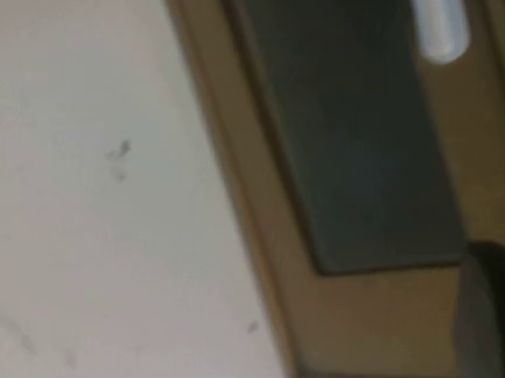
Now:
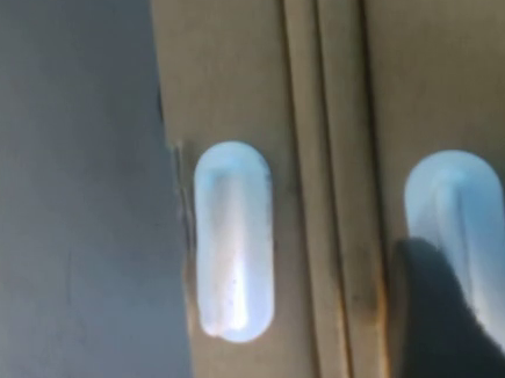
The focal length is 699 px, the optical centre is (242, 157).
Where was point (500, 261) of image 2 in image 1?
out of view
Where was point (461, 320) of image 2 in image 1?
on the gripper
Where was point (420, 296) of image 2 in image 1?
on the gripper
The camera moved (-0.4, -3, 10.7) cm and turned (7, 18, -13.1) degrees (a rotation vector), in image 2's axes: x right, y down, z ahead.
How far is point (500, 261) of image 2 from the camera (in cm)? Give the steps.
Same point in image 1: out of view, so can't triangulate
Depth by eye ≈ 11.8 cm
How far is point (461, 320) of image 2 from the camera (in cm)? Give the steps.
Same point in image 1: it moves with the camera, so can't triangulate
Depth by eye ≈ 7.2 cm
